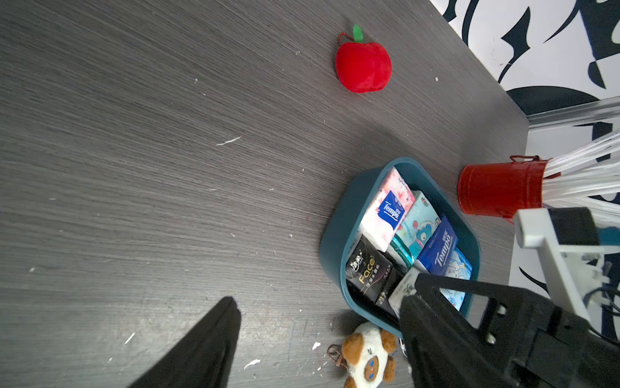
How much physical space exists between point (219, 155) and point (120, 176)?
0.244 ft

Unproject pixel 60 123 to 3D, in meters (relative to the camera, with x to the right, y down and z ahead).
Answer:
(-0.181, -0.043, 0.154)

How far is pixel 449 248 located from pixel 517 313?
0.137 meters

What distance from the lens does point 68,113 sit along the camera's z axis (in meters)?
0.156

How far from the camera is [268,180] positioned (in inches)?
9.03

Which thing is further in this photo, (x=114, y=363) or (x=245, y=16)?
(x=245, y=16)

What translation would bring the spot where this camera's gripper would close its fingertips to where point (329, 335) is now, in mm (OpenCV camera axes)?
(19, 120, 172)

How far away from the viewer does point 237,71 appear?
0.213 metres

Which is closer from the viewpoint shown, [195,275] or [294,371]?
[195,275]

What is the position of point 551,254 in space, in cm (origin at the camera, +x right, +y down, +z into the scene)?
(19.2, 5.1, 17.5)

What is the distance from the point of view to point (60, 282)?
15.5cm

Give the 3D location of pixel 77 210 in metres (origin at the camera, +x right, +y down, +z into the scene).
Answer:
(-0.174, 0.016, 0.159)

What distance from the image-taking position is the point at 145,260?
17.9 centimetres

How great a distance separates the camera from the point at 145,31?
178mm

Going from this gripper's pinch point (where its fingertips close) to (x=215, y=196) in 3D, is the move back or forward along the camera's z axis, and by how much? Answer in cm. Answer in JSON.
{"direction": "forward", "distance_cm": 10.9}

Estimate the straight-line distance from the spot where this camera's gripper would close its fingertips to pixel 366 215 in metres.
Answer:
0.132

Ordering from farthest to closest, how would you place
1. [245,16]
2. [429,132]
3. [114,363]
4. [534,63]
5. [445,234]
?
[534,63]
[429,132]
[445,234]
[245,16]
[114,363]

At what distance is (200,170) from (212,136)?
0.032m

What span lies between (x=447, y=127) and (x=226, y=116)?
1.221 feet

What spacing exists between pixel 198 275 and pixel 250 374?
0.113 metres

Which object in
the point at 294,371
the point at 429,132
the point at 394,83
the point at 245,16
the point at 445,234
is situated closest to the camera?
the point at 245,16

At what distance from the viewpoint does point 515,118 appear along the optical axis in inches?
21.14

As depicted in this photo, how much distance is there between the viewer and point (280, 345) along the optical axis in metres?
0.236

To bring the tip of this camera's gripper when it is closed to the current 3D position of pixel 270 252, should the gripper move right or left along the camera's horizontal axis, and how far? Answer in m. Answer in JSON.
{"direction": "left", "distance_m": 0.047}

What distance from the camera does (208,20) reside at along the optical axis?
20.0 cm

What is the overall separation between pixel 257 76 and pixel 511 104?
619 millimetres

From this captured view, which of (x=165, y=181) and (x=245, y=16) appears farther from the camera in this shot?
(x=245, y=16)
